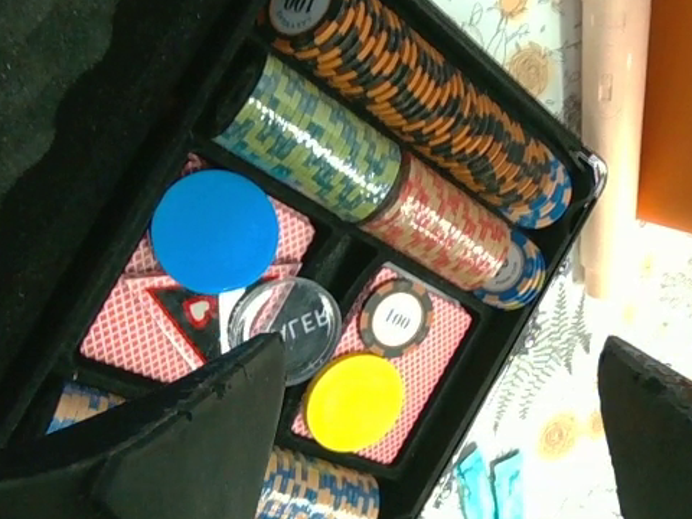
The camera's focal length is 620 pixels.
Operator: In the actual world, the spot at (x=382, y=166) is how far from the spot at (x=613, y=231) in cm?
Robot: 16.6
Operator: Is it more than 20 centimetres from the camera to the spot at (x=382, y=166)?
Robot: yes
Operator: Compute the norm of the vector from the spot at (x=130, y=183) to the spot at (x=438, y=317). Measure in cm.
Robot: 15.9
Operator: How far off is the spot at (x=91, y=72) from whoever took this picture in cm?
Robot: 21.3
